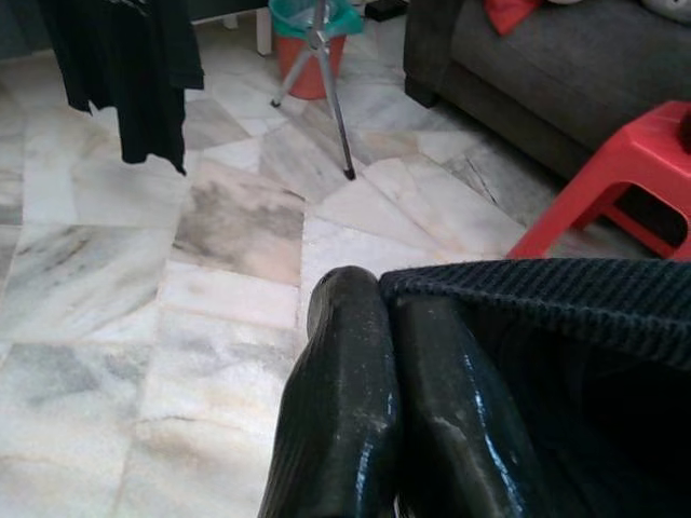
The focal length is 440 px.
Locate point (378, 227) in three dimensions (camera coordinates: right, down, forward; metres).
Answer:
(0.069, -0.076, 1.077)

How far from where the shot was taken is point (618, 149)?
810 millimetres

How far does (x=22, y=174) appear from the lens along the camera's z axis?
3.313 ft

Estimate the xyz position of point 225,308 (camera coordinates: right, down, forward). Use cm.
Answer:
(-25.4, 10.2, 88.2)

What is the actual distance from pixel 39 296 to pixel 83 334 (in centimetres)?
13.2

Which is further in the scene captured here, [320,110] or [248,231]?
[320,110]

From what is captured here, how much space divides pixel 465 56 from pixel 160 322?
104.7cm

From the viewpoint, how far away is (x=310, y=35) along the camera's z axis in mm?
1022

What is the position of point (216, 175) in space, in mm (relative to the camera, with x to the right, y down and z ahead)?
(-340, -209, 1102)

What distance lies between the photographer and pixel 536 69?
3.613 ft

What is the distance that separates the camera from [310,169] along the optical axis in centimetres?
116.1

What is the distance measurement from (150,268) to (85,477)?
0.397m

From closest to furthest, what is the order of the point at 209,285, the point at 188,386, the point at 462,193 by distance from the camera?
the point at 188,386
the point at 209,285
the point at 462,193

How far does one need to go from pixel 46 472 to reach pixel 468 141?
1276 mm

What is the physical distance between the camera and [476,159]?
129.9 cm

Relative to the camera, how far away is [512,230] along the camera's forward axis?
1.151 metres

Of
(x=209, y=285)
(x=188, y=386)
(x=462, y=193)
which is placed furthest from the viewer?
(x=462, y=193)

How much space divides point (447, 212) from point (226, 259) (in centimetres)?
57.7

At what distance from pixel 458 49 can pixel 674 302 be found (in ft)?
4.349

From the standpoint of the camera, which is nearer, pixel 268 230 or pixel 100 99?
pixel 100 99

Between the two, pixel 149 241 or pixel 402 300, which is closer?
pixel 402 300

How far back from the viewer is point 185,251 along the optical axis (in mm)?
946

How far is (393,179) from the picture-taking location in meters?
1.191
